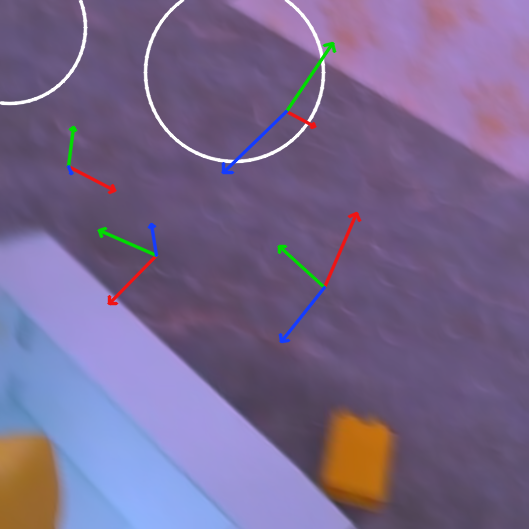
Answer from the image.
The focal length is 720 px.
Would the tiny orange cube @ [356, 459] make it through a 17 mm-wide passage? no
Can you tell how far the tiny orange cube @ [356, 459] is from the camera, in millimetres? 370 mm
